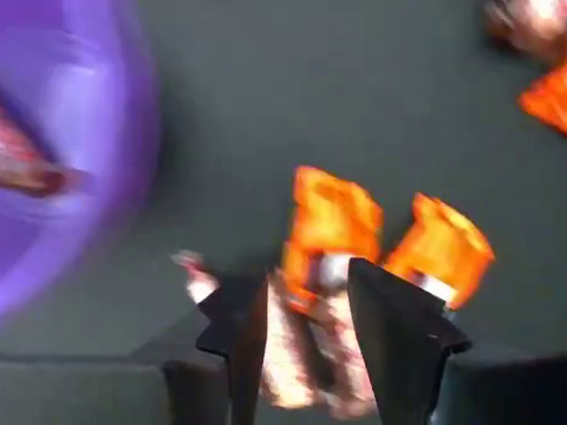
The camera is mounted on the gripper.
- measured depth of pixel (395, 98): 22.7 cm.
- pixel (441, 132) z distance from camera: 23.2 cm.
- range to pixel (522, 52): 23.1 cm.
